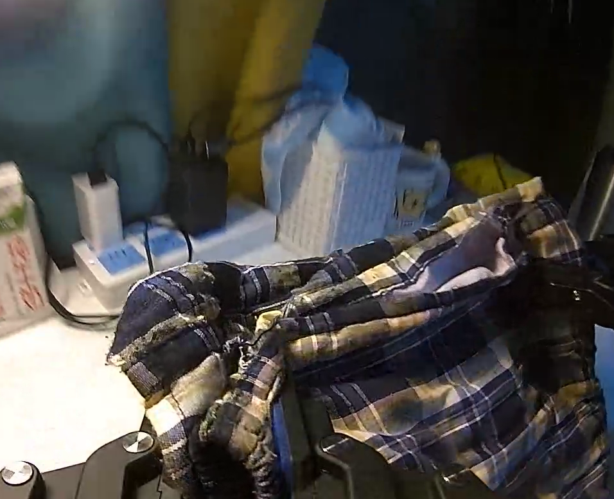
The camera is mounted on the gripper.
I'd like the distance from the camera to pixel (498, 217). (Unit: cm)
17 centimeters

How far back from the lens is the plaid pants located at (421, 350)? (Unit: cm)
14 centimeters

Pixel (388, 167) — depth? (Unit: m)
0.36 meters

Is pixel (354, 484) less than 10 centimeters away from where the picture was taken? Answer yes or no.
yes

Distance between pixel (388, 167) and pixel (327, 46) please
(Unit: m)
0.17 meters

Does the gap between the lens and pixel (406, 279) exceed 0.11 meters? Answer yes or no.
yes

